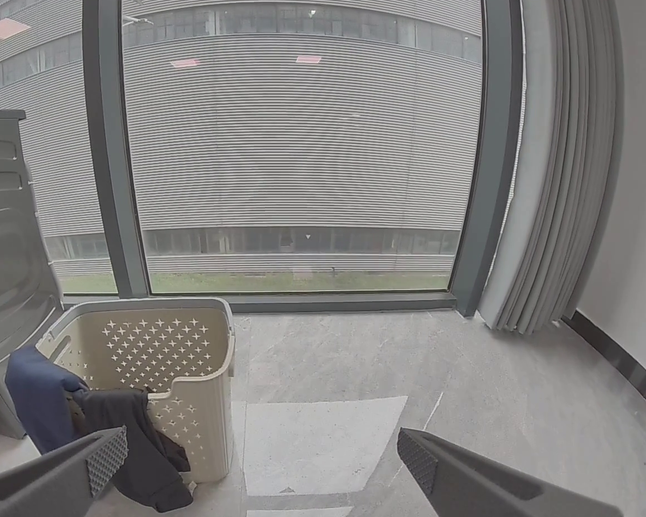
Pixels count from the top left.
Input: I'm trying to tell which is farther from the camera, the surface at [369, 356] or the surface at [78, 357].
Output: surface at [369, 356]
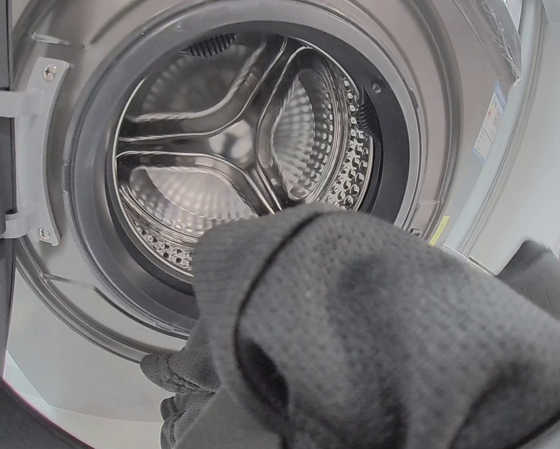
Input: I'm trying to tell which is farther from the camera, the surface at [414, 121] or the surface at [431, 193].
Output: surface at [431, 193]
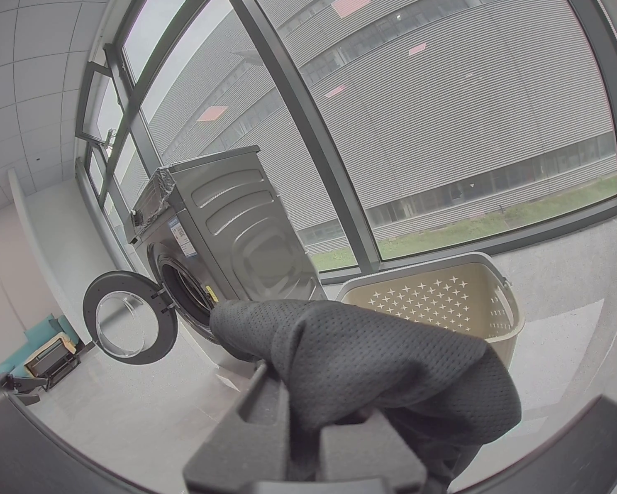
Input: I'm trying to tell which is farther from the camera, the surface at [181, 368] or the surface at [351, 286].
Output: surface at [181, 368]
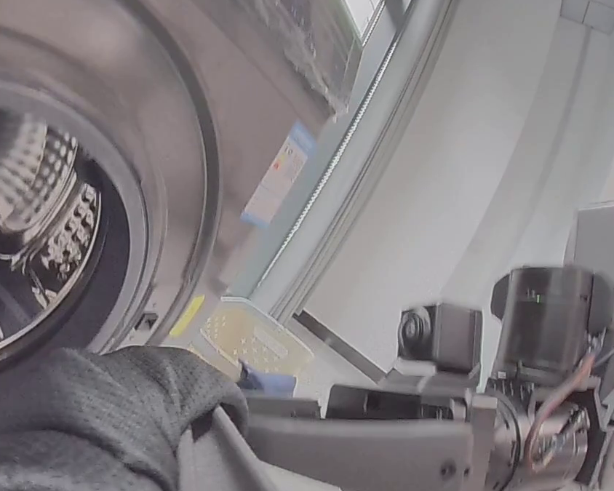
Input: I'm trying to tell which is farther from the camera, the surface at [118, 131] or the surface at [409, 225].
Output: surface at [409, 225]
